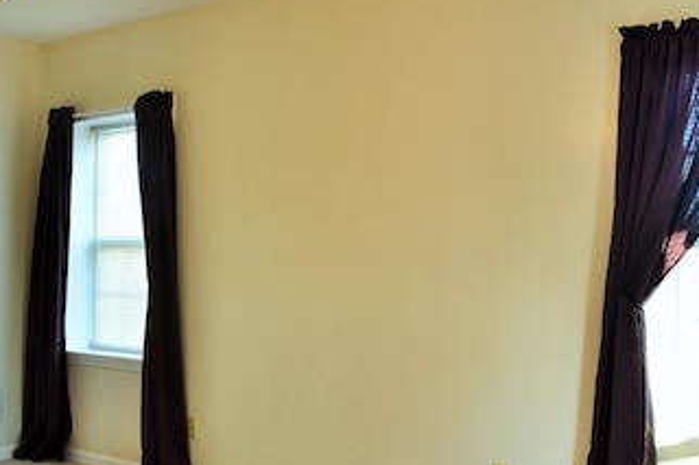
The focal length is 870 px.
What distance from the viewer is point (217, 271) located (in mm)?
4498

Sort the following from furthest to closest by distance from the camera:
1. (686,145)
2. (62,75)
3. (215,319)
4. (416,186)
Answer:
(62,75), (215,319), (416,186), (686,145)

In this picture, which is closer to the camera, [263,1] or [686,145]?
[686,145]

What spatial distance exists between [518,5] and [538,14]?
3.9 inches

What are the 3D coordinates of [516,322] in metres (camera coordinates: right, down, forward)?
(0.68, 0.36, 3.49)

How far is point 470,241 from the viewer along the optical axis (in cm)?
362

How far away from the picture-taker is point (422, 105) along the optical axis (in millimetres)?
3789

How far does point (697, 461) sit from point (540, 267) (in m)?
0.92

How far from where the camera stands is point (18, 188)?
541cm

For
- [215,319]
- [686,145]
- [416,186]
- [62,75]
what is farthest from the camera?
[62,75]

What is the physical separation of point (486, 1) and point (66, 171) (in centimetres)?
276

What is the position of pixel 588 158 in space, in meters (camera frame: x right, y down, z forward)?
(0.92, -0.28, 3.35)

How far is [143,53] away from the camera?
491cm

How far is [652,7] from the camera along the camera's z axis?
3265mm

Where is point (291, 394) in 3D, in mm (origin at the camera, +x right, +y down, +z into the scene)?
(-280, 785, 4162)

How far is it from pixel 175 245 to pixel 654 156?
99.2 inches

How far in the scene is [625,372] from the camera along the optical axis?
3.13 m

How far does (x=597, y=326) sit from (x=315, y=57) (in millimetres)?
1837

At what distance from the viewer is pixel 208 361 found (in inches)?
177

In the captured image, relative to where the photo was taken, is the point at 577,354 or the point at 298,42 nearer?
the point at 577,354

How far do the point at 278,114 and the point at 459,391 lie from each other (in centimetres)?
163

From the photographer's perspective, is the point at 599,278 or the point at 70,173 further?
the point at 70,173

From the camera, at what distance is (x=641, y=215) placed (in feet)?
10.3
